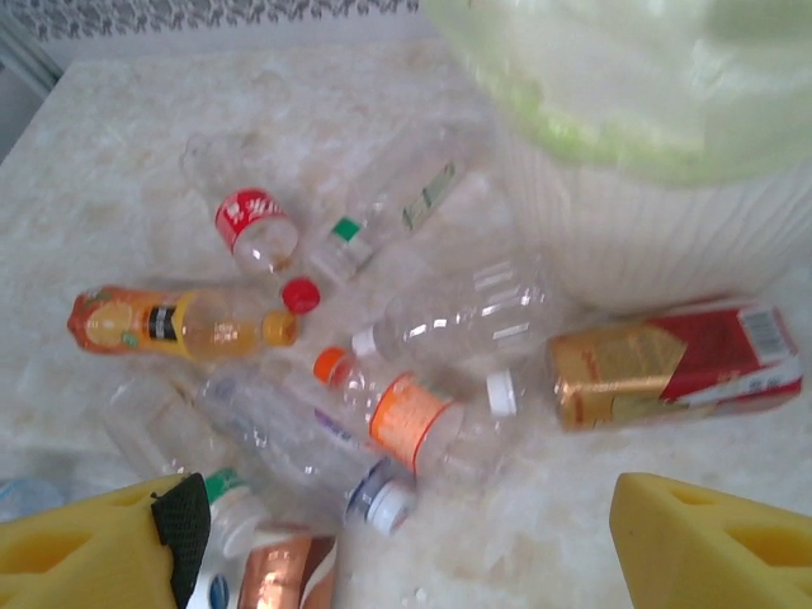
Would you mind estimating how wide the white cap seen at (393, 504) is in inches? It's about 1.2 in across.
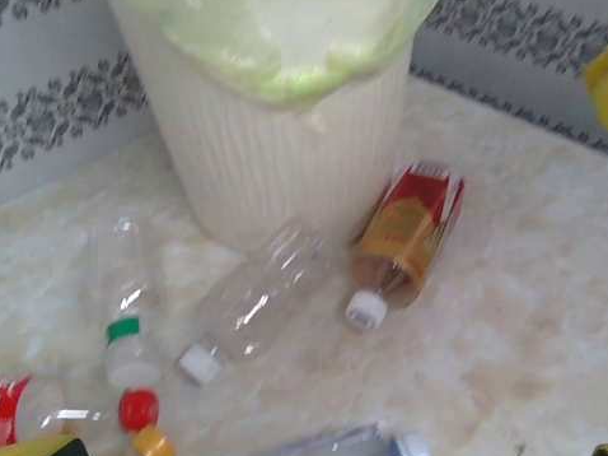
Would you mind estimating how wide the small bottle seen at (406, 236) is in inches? It's about 2.5 in across.
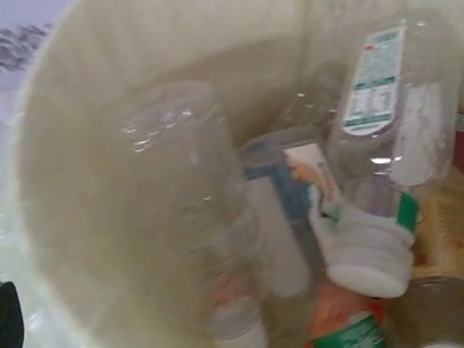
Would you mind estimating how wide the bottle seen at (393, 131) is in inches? It's about 2.7 in across.
